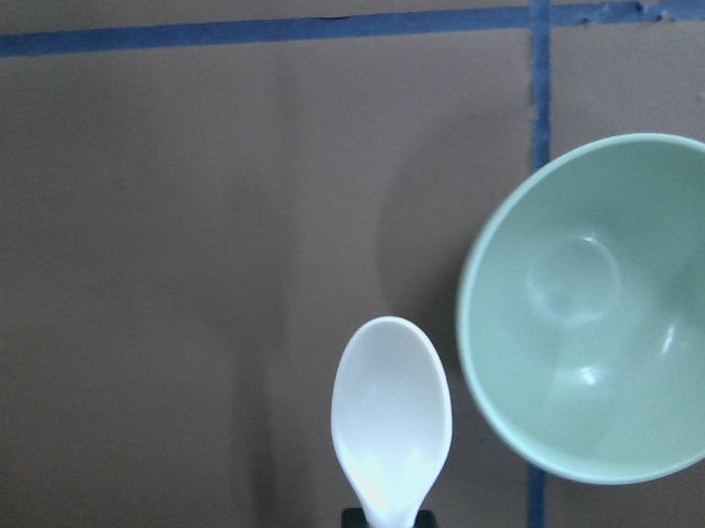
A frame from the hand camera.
Q: The surface at [73, 168] and the surface at [7, 381]: distance (inches)? Digits only.
A: 4.2
Q: The surface at [302, 107] and the surface at [381, 448]: distance (inches)? Digits only.
A: 6.2
Q: The surface at [227, 424] and the surface at [684, 441]: distance (inches)? Digits only.
A: 8.0
Q: Figure out whether the surface at [7, 381] or the surface at [684, 441] is nearer the camera.
A: surface at [684, 441]
Q: what depth is the surface at [381, 448] at
Report lengths in inches. Digits only.
A: 6.0
Q: What is the depth value of the surface at [302, 107] (inches)? Digits only.
A: 9.4
Q: How far off is the surface at [170, 440] from whoever took this picture (inches)? Digits only.
A: 9.9
Q: How far away does the surface at [227, 424] sit from the point where this was shot (inches)? Digits only.
A: 9.9
